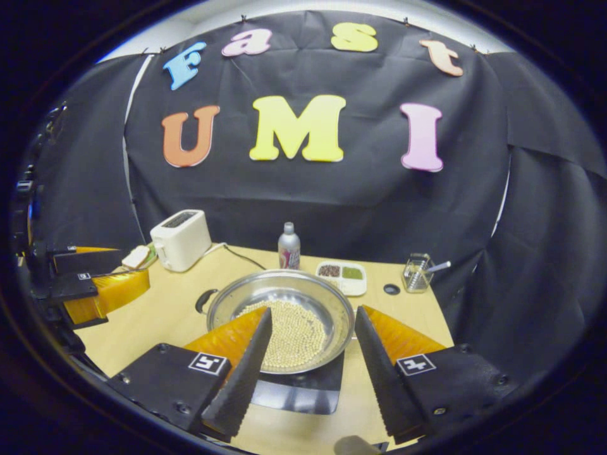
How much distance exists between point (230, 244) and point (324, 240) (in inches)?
16.99

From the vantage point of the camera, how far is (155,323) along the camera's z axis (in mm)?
381

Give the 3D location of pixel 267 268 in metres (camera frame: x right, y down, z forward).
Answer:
(-0.126, 0.158, 0.685)

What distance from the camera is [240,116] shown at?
2.250ft

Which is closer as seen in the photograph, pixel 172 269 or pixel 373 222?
pixel 172 269

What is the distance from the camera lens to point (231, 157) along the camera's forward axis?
75.3cm

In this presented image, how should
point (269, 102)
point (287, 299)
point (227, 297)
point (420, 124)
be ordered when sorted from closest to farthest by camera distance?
point (227, 297) → point (287, 299) → point (420, 124) → point (269, 102)

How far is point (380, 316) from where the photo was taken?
0.119 m

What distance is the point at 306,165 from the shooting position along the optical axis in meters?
0.723

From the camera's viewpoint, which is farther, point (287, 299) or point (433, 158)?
point (433, 158)

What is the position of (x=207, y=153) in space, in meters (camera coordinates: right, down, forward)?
(-0.413, -0.360, 0.759)

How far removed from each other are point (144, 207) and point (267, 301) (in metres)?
1.017

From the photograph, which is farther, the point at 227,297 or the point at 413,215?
the point at 413,215

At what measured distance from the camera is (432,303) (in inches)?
18.67

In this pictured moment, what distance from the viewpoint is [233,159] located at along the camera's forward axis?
2.480 feet

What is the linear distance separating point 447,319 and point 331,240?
0.853m

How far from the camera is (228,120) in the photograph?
27.39 inches

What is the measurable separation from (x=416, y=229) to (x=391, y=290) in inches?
13.08

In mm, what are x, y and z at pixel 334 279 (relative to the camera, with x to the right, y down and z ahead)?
(93, 179, 605)

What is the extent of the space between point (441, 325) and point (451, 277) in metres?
0.528

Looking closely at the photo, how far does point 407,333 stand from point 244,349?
0.091 metres

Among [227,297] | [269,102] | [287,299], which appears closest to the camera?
[227,297]

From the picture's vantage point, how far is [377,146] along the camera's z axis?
65.3 cm
